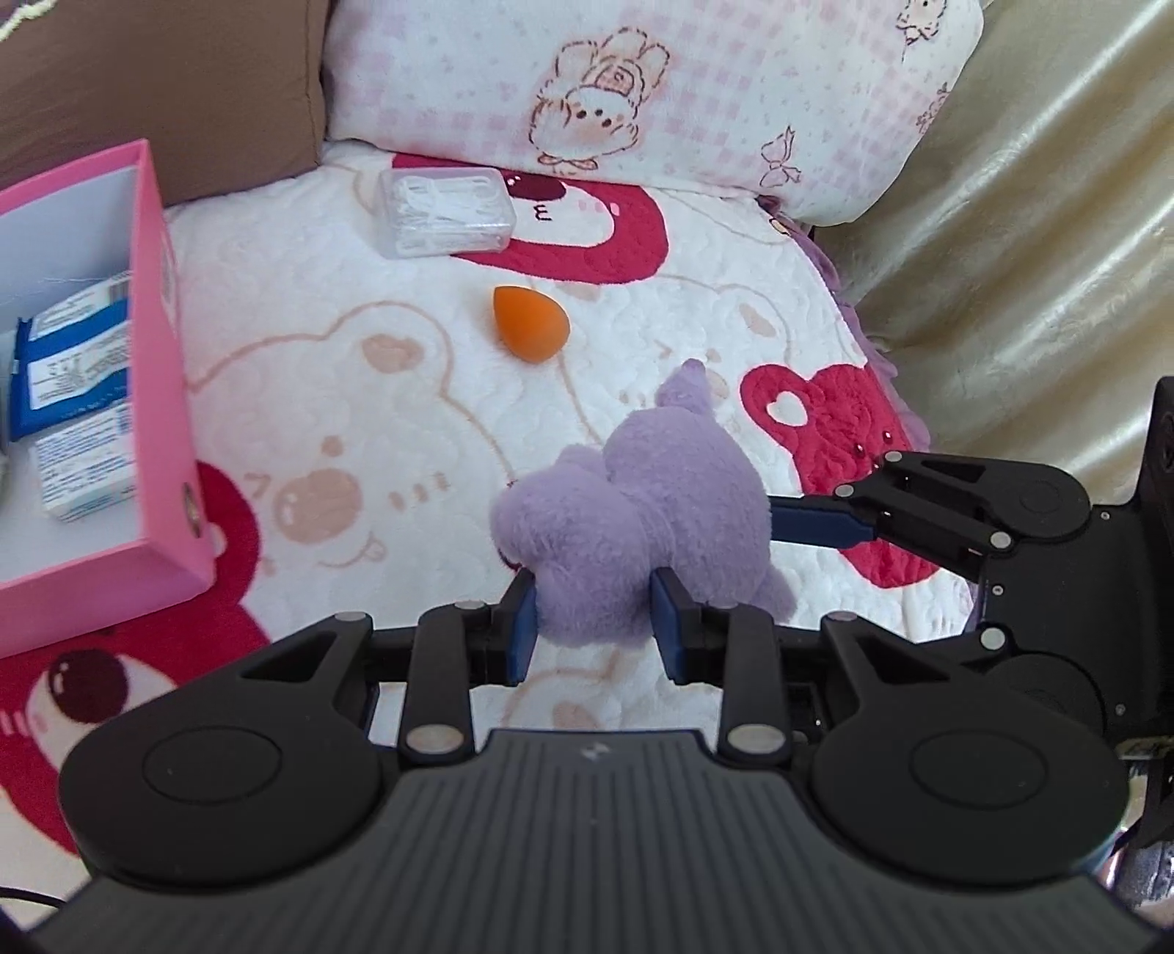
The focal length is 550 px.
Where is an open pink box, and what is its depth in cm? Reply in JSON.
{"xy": [158, 353], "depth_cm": 18.2}
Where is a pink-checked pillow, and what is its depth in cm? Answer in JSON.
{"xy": [661, 89], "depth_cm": 36.7}
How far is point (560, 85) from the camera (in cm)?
33.5
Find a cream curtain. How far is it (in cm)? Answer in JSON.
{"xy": [1028, 221], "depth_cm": 53.4}
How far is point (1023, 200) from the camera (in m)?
0.527
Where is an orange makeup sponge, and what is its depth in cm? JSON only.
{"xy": [530, 323], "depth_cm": 31.6}
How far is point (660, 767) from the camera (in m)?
0.056
